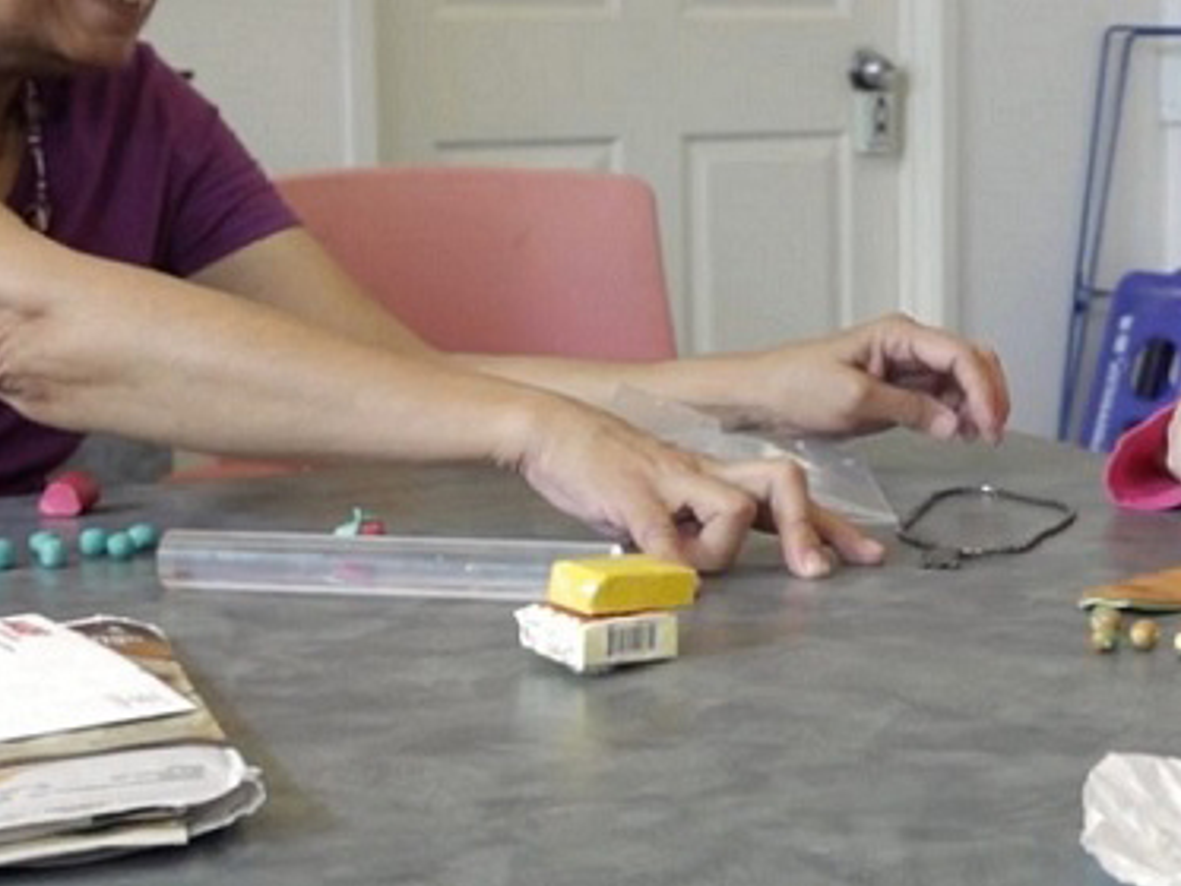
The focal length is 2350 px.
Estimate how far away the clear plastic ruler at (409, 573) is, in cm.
130.3
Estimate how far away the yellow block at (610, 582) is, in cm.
114.9
